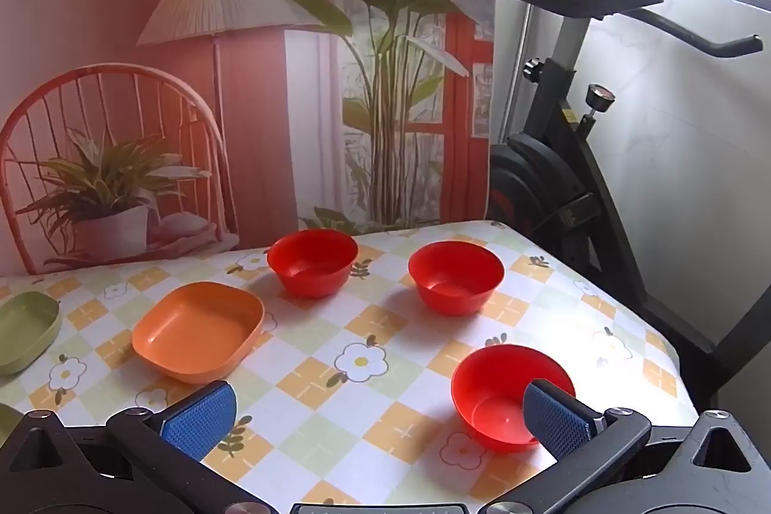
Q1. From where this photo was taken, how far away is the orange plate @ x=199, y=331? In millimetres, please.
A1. The depth is 521 mm.

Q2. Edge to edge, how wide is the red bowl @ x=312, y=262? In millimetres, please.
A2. 114 mm, roughly.

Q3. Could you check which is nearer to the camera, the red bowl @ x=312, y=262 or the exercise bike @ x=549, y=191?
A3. The red bowl is nearer.

